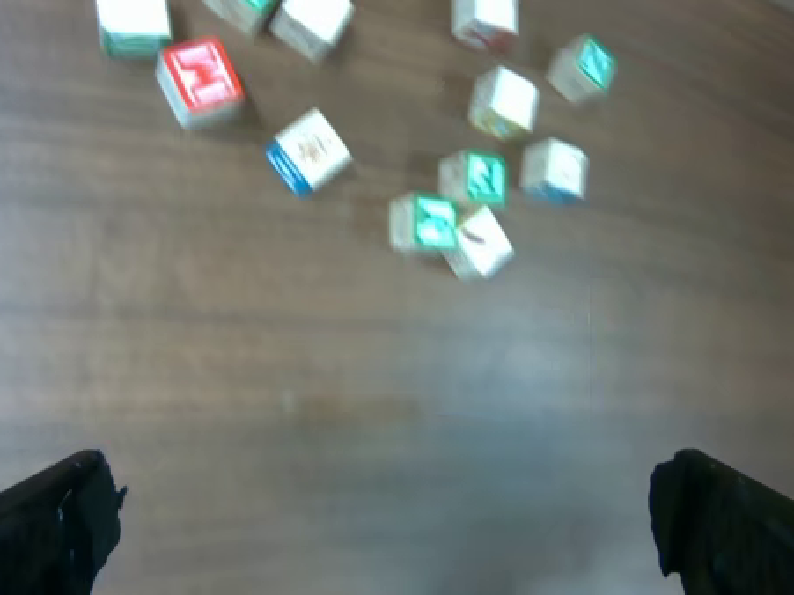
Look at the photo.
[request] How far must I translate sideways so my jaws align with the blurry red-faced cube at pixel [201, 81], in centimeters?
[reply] Just about 9 cm to the left.
